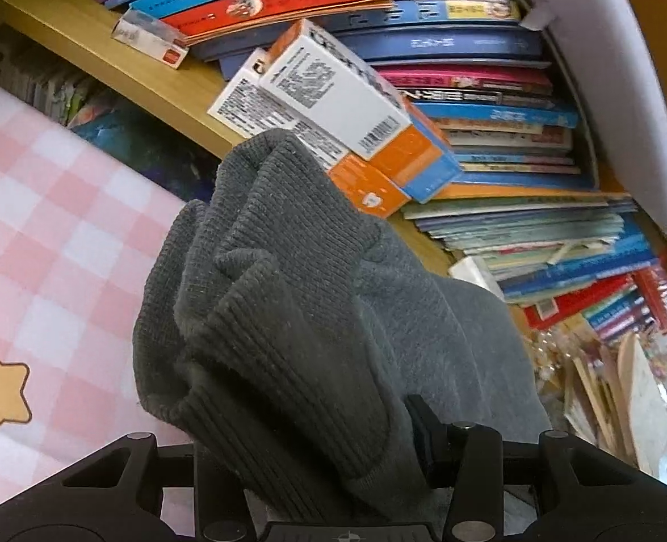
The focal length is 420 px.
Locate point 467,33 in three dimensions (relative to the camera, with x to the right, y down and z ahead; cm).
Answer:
(9.2, -17.0, 25.5)

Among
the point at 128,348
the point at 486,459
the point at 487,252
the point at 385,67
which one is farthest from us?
the point at 487,252

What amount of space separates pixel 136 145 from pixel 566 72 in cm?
32.4

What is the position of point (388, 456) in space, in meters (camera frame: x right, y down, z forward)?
(0.013, 0.044, 0.094)

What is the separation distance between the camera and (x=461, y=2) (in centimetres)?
24.1

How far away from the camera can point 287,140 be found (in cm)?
10.6

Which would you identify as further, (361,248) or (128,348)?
(128,348)

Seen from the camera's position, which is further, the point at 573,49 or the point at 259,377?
the point at 573,49

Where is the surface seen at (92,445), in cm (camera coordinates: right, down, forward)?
(-9.5, 6.6, 13.6)

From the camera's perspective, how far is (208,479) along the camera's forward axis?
76 millimetres

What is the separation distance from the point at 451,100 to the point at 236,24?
0.530 ft

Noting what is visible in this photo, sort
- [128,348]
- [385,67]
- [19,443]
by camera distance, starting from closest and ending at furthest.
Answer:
[19,443]
[128,348]
[385,67]

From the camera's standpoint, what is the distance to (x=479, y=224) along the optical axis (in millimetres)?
361

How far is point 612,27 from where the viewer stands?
6.27 inches

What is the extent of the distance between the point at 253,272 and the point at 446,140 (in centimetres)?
24.4

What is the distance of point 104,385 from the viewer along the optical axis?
0.154 meters

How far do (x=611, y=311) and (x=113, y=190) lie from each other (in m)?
0.597

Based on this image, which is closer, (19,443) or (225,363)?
(225,363)

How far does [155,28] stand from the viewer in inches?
9.08

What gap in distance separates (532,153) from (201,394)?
0.332 metres

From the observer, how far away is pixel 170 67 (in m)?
0.242

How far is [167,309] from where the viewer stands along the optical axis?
100 mm

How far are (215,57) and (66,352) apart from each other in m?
0.215
